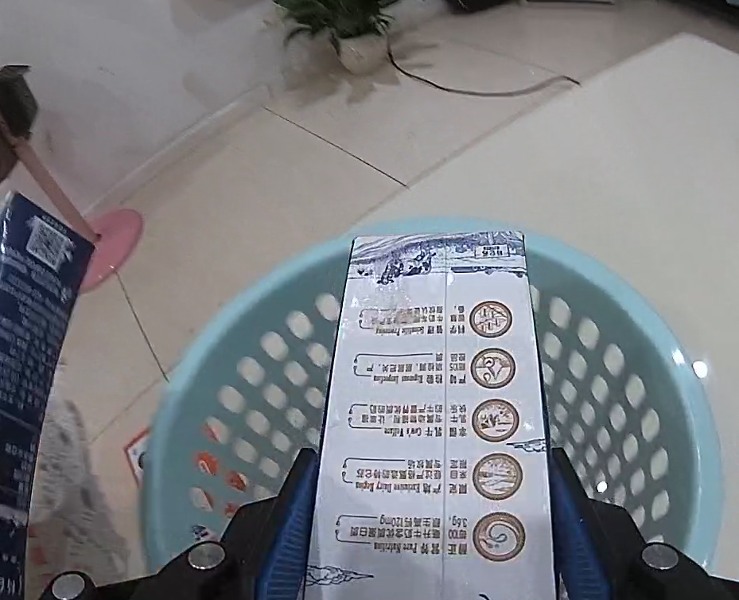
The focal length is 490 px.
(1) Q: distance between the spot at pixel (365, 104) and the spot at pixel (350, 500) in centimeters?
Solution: 167.6 cm
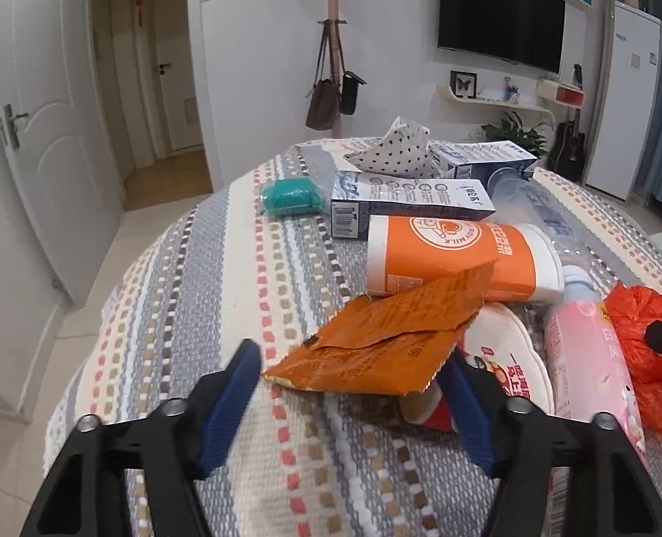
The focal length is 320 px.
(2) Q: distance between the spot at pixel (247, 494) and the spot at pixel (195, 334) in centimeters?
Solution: 10.7 cm
